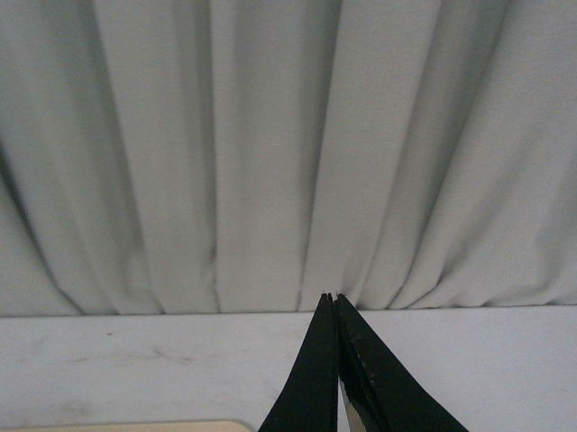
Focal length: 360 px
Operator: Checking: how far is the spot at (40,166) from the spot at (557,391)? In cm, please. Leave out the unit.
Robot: 57.4
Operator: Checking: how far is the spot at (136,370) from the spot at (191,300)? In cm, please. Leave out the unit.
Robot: 9.6
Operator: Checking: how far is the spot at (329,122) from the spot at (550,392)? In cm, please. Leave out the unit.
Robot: 37.5
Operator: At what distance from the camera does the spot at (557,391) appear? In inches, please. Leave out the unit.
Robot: 15.2
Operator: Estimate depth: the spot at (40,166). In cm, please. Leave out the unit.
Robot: 32.8
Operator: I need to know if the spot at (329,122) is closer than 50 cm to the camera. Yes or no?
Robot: yes
